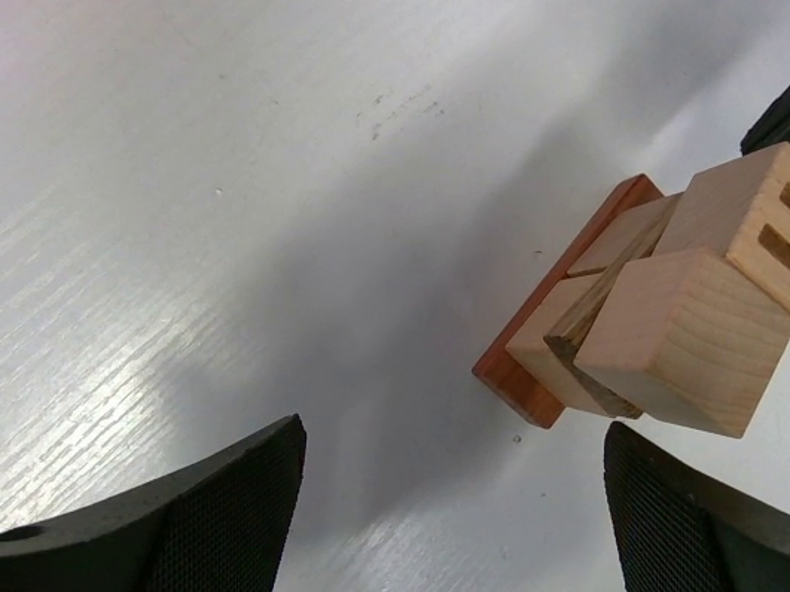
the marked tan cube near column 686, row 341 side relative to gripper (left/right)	right
